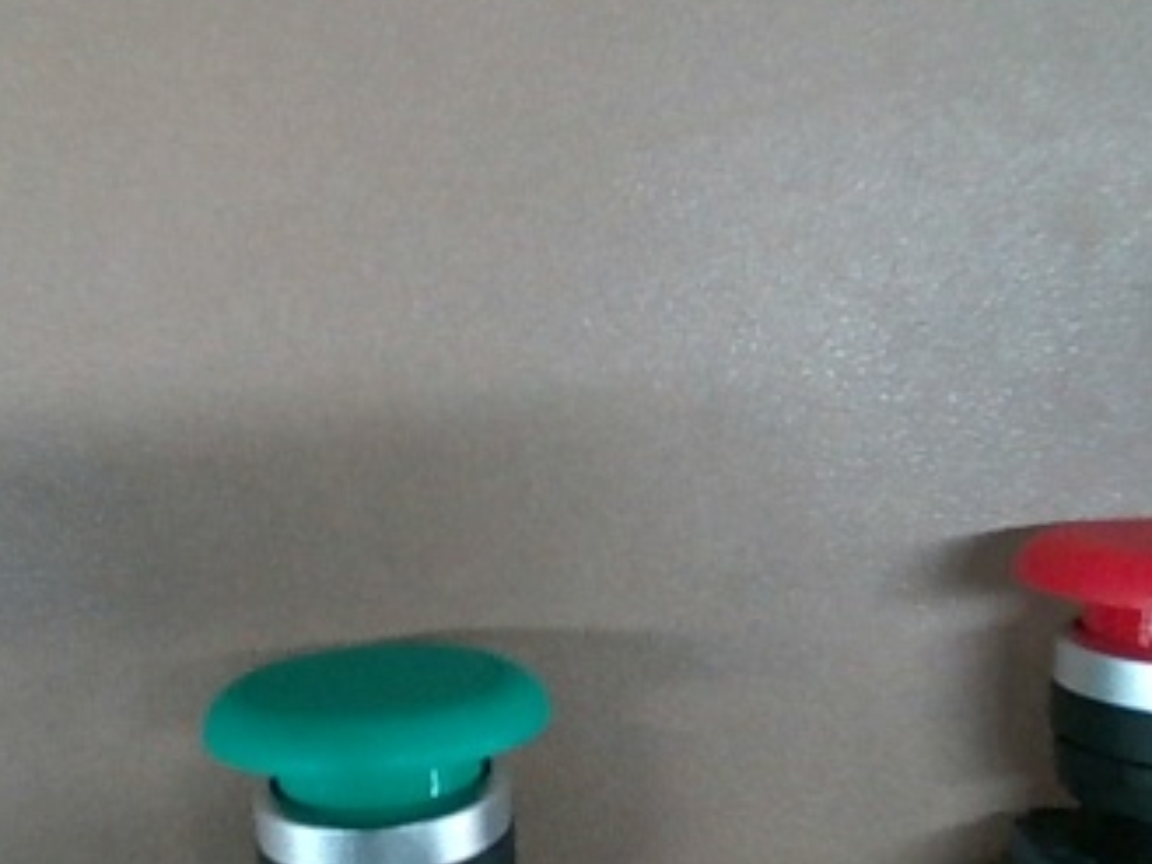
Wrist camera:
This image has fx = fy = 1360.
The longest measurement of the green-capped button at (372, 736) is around 0.04 m.
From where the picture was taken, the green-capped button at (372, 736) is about 0.15 m away.
